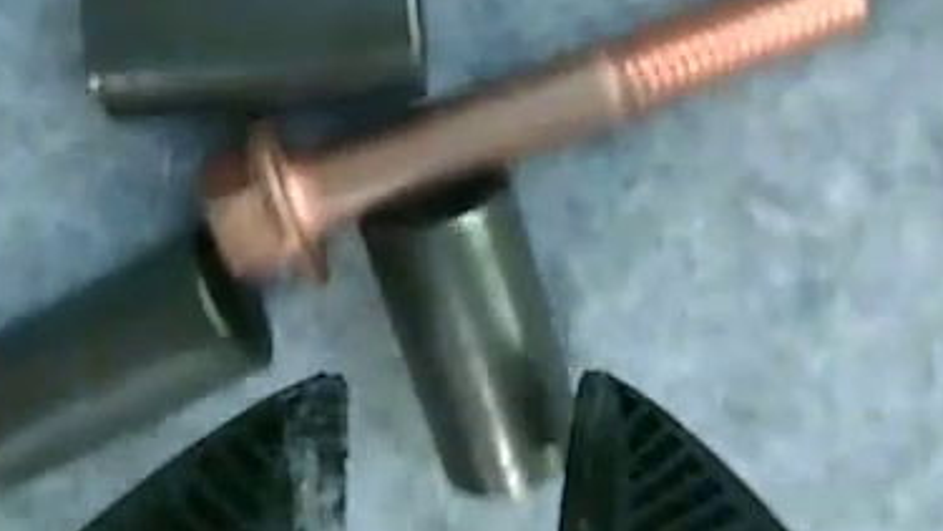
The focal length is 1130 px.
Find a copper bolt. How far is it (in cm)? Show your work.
Location: (275, 202)
Endpoints: (211, 225), (802, 52)
Apparent size = sqrt((802 - 211)^2 + (225 - 52)^2) = 616 px
Physical size: about 6.7 cm
Depth = focal length * physical size / apparent size = 1130 * 6.7 / 616 = 12.3 cm
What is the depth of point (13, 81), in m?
0.13
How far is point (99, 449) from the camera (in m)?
0.13
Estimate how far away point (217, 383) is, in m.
0.13
